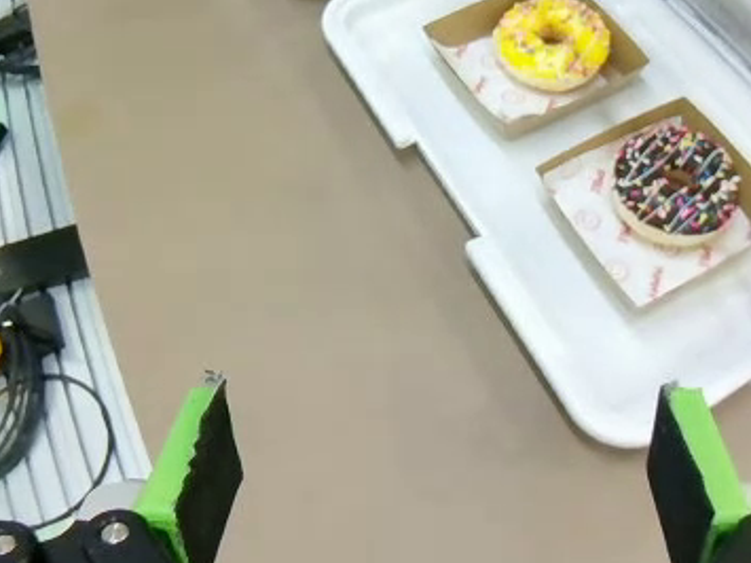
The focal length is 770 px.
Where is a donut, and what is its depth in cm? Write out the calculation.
Position in the image: (553, 41)
Opposite edges: (496, 44), (610, 44)
Span in pixels = 610 - 496 = 114 px
Actual span ≈ 9.3 cm
Depth = focal length · actual span / span in pixels = 770 · 9.3 / 114 = 62.8 cm
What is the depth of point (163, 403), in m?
0.499
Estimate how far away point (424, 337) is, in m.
0.514
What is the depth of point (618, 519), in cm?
43.4
